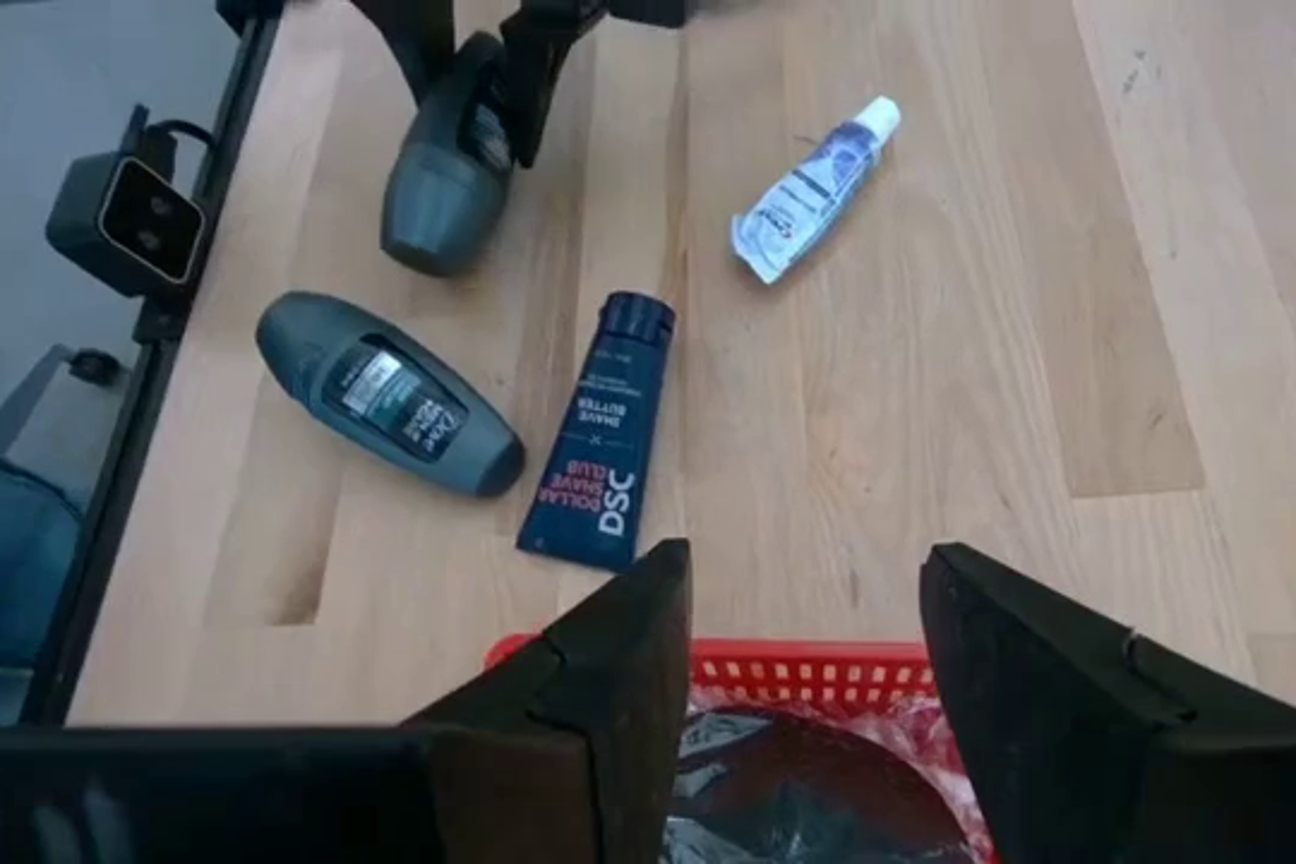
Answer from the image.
**If y increases upward from the bottom of the image, is the y of the small white tube at (814, 186) minus the y of the dark-blue mini tube at (596, 457) negative or positive?**
Positive.

**If a detector's box slid from the dark-blue mini tube at (596, 457) onto the small white tube at (814, 186) by mistake, did it slide left or right?**
Right.

**Using pixel coordinates with the origin at the top-left corner, does the small white tube at (814, 186) have a smaller x value than the dark-blue mini tube at (596, 457)?**
No.

